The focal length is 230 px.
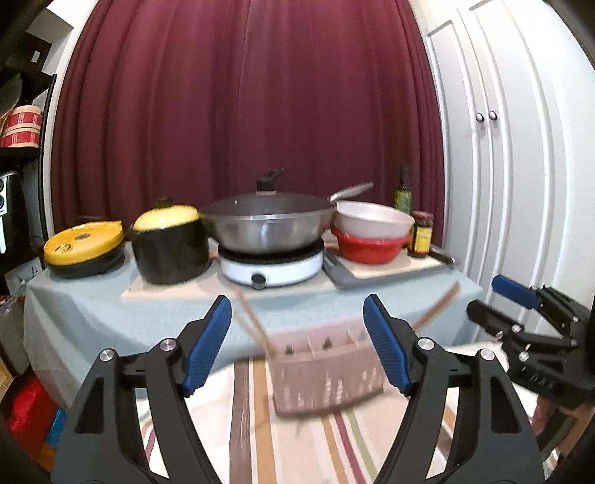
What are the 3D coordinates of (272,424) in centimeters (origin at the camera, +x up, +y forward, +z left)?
(-28.2, 26.6, 3.8)

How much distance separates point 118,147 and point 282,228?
0.83m

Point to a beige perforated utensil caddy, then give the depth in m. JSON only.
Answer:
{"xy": [327, 376], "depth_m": 0.262}

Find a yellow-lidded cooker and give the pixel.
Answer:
(84,244)

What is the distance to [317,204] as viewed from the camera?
501 millimetres

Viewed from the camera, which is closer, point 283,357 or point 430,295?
point 283,357

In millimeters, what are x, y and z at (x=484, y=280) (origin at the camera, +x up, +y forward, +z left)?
(-156, 664, -733)

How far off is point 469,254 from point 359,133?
0.69 meters

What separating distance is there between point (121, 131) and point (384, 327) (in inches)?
41.98

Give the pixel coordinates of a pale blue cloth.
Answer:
(93, 309)

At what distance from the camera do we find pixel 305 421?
0.27 meters

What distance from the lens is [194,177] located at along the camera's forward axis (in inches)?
32.32

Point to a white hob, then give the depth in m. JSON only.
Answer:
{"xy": [291, 271], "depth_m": 0.466}

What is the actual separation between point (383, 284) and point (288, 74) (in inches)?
32.45

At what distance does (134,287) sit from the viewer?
1.510ft

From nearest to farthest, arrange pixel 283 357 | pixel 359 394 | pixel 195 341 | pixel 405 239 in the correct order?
1. pixel 195 341
2. pixel 283 357
3. pixel 359 394
4. pixel 405 239

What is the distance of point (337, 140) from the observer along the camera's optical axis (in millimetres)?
858

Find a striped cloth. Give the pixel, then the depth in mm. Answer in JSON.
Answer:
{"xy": [245, 420], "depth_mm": 270}

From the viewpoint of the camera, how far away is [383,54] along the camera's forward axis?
71.1 cm

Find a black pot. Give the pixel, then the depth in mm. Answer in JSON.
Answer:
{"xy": [169, 242], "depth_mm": 464}

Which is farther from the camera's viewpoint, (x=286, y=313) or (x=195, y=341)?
(x=286, y=313)

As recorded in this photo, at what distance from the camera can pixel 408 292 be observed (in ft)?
1.61

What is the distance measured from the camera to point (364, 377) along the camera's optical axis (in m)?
0.28
